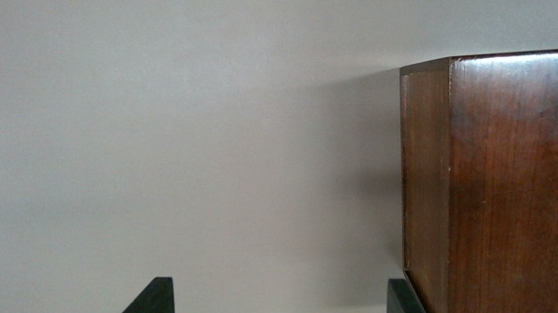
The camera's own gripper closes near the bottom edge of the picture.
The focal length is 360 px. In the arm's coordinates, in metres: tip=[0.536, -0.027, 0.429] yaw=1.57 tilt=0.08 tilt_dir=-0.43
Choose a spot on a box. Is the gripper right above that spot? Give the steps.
Box: at (516, 203)
Going straight down, the gripper lands at: (305, 156)
Gap right in the picture ≈ 0.229 m
Gap up in the picture ≈ -0.023 m
Picture right, in the arm's axes = (cos(yaw), sin(yaw)) = (cos(1.57), sin(1.57)) = (0.001, 1.000)
Picture up, in the arm's axes = (-sin(yaw), cos(yaw)) = (-1.000, 0.001)
Move = gap right · picture right + gap up · picture up = 0.229 · (0.001, 1.000) + (-0.023) · (-1.000, 0.001) = (0.023, 0.229) m
New position = tip + move = (0.536, -0.027) + (0.023, 0.229) = (0.559, 0.202) m
Distance to move = √(0.023² + 0.229²) = 0.230 m
Lined up (within 0.02 m)? 0.230 ≥ 0.02, so no
